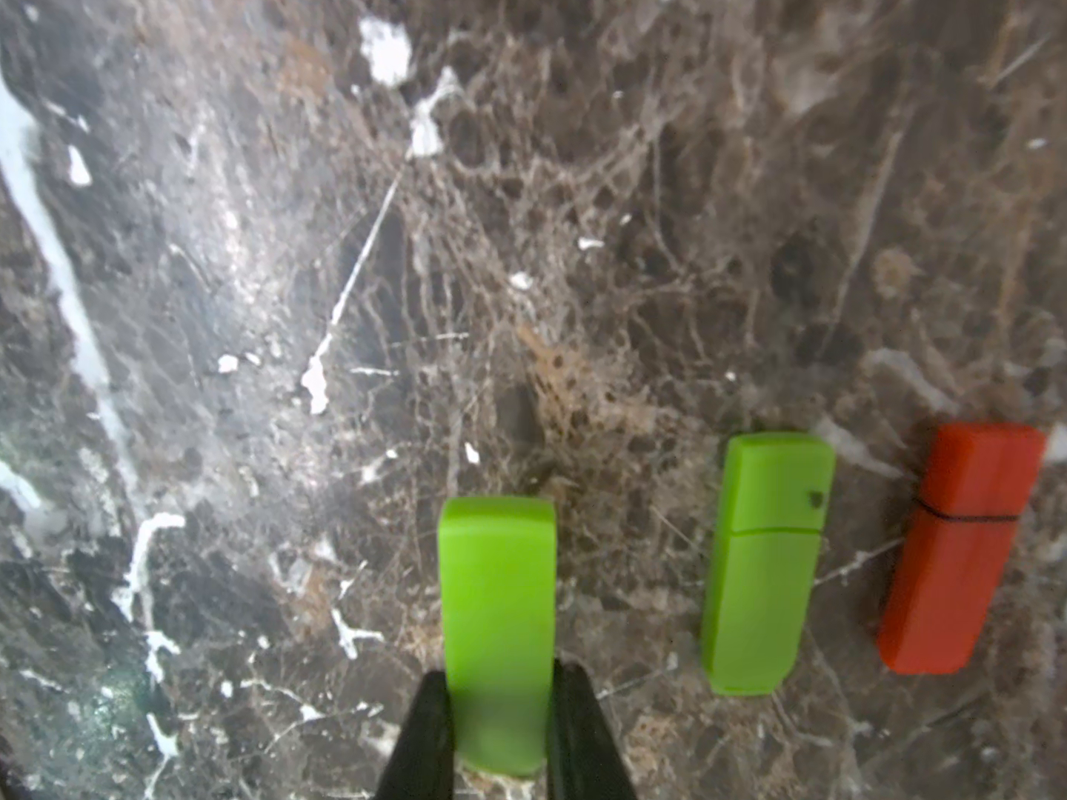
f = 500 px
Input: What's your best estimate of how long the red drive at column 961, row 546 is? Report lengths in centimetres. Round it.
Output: 5
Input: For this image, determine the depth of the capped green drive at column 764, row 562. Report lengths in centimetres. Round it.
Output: 10
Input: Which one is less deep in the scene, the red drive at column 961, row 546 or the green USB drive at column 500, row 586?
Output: green USB drive
